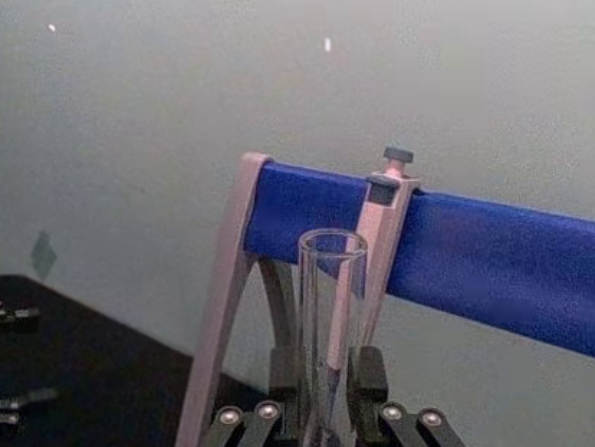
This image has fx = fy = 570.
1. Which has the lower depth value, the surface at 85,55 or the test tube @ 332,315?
The test tube @ 332,315.
